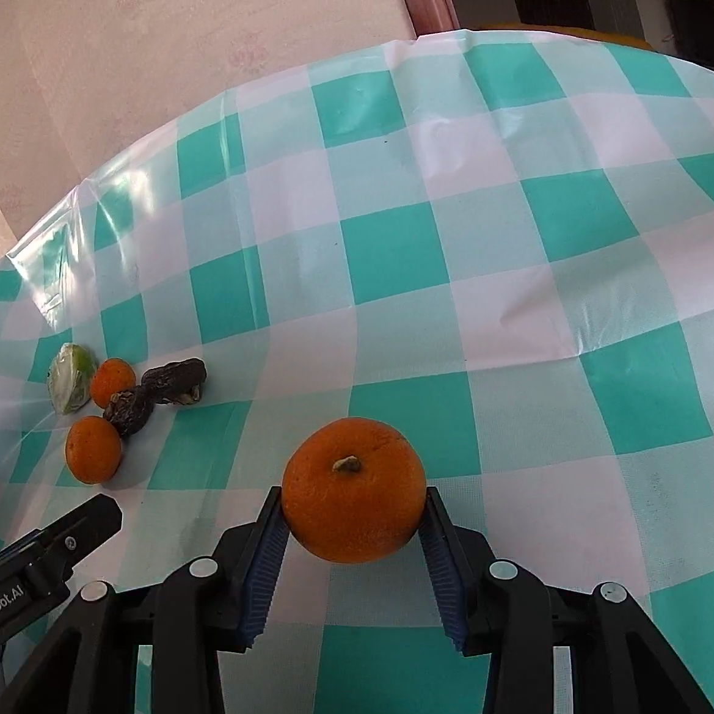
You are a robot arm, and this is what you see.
**Question:** in the frame, does the plastic-wrapped green fruit at column 71, row 371 sit left or right of the teal-and-white checked cloth at column 546, row 255?
**Answer:** left

**Question:** Is the small orange fruit at column 352, row 497 too wide to fit between the fingers when they open to 9 cm?
**Answer:** No

**Question:** The plastic-wrapped green fruit at column 71, row 371 is the goal; which way does the small orange fruit at column 352, row 497 move relative to the camera: farther or closer?
**Answer:** farther

**Question:** Is the teal-and-white checked cloth at column 546, row 255 a place that the small orange fruit at column 352, row 497 reaches by moving closer to the camera or farther from the camera?
**Answer:** farther

**Question:** State whether the plastic-wrapped green fruit at column 71, row 371 lies to the right or left of the small orange fruit at column 352, row 497 as seen in the image.
**Answer:** left

**Question:** Within the camera frame, is the teal-and-white checked cloth at column 546, row 255 situated up or down from the small orange fruit at column 352, row 497?
**Answer:** up

**Question:** is the plastic-wrapped green fruit at column 71, row 371 down or up from the small orange fruit at column 352, row 497 in the photo? one word answer
**Answer:** up

